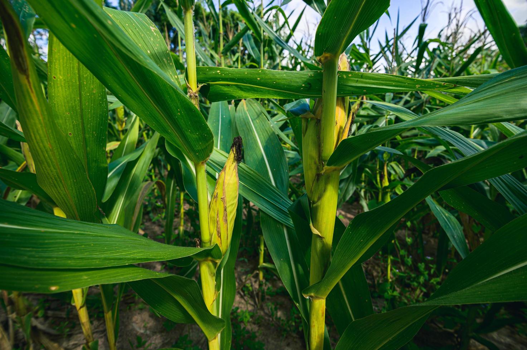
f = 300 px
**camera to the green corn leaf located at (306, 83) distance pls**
570 mm

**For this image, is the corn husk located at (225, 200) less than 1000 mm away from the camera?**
yes

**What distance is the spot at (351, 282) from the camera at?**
692 mm

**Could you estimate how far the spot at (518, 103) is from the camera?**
387 mm

